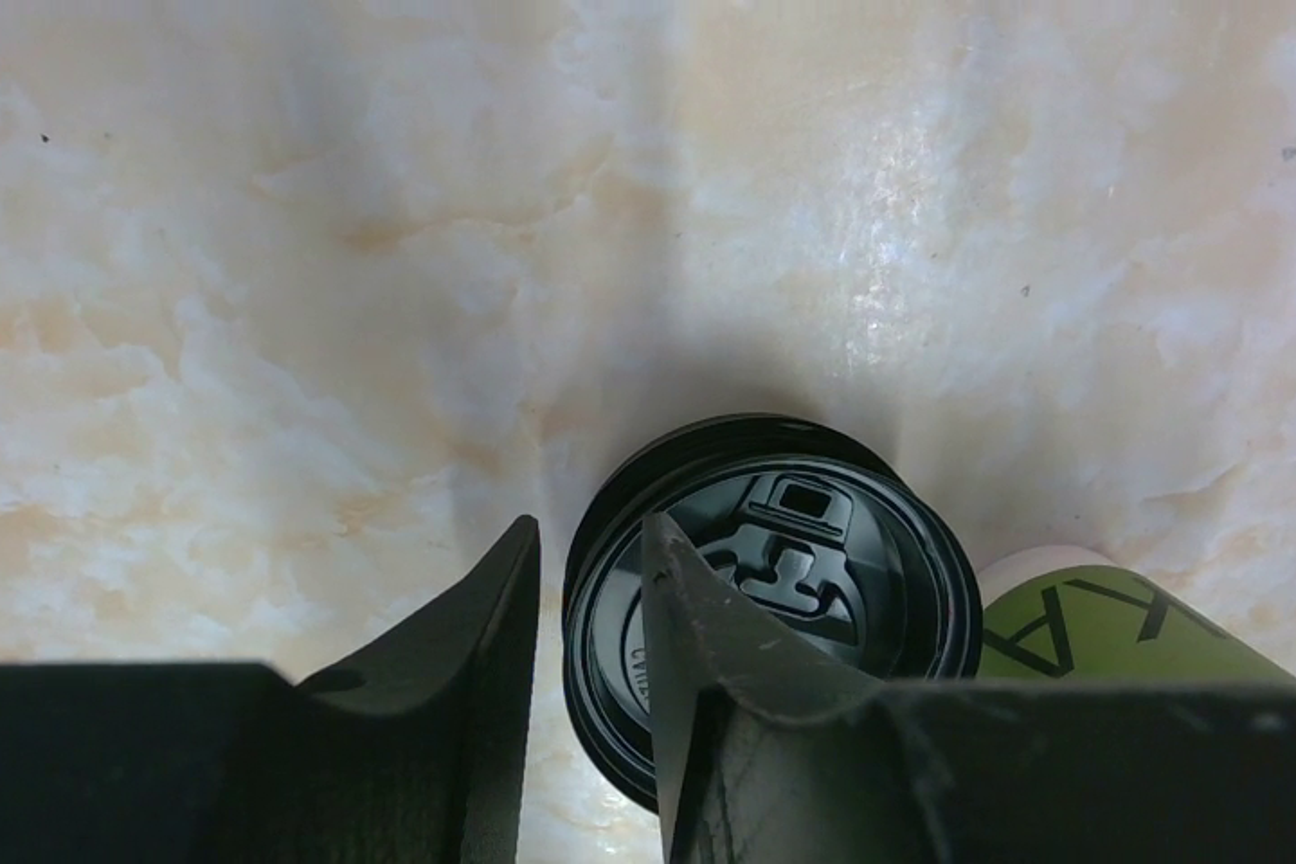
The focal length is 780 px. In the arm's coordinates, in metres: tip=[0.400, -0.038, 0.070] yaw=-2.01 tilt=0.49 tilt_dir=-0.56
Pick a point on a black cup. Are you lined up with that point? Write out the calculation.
Black cup: pixel (798, 512)
Where the gripper would land: (577, 432)
Offset right in the picture ~ 0.046 m
Offset up in the picture ~ -0.006 m
Picture right, in the arm's axes = (cos(yaw), sin(yaw)) = (cos(-2.01), sin(-2.01)) = (-0.425, -0.905)
Picture up, in the arm's axes = (-sin(yaw), cos(yaw)) = (0.905, -0.425)
Move = offset right * picture right + offset up * picture up = 0.046 * (-0.425, -0.905) + (-0.006) * (0.905, -0.425) = (-0.025, -0.039) m
Target = tip + move = (0.400, -0.038) + (-0.025, -0.039) = (0.375, -0.077) m
Distance to move = sqrt((-0.025)**2 + (-0.039)**2) = 0.046 m
Lined up (within 0.02 m)? 0.046 >= 0.02, so no
